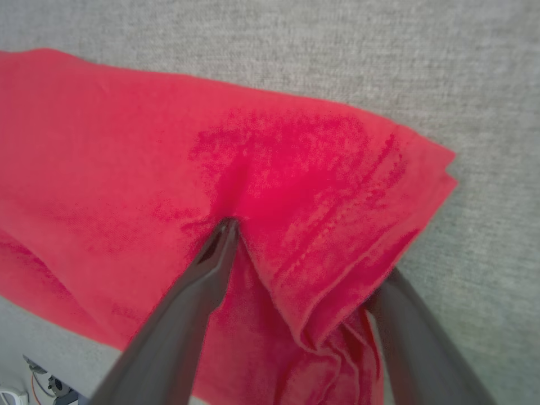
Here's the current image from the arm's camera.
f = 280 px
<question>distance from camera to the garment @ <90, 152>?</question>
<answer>0.12 m</answer>
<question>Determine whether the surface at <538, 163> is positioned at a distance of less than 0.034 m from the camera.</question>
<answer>no</answer>
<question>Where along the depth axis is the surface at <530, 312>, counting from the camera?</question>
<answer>0.07 m</answer>
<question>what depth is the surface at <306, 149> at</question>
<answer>0.09 m</answer>
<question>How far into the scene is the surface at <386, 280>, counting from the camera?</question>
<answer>0.08 m</answer>
